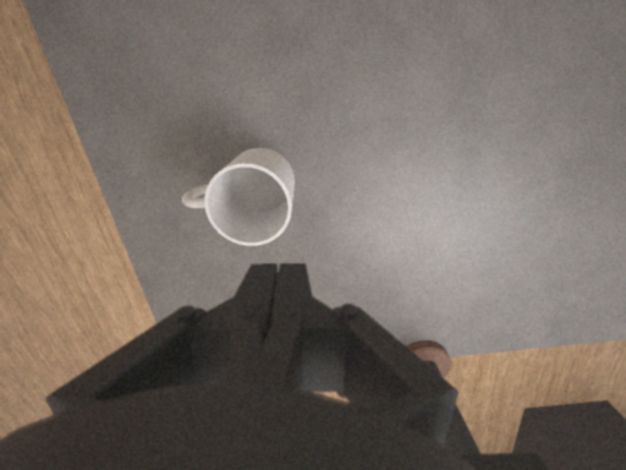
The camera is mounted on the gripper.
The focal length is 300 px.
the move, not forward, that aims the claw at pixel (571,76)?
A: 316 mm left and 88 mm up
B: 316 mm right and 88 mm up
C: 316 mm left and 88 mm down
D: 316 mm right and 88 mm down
B
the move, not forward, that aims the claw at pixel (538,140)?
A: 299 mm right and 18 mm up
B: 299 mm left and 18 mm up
A
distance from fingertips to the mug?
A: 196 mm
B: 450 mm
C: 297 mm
C
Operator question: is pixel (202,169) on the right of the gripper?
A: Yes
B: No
B
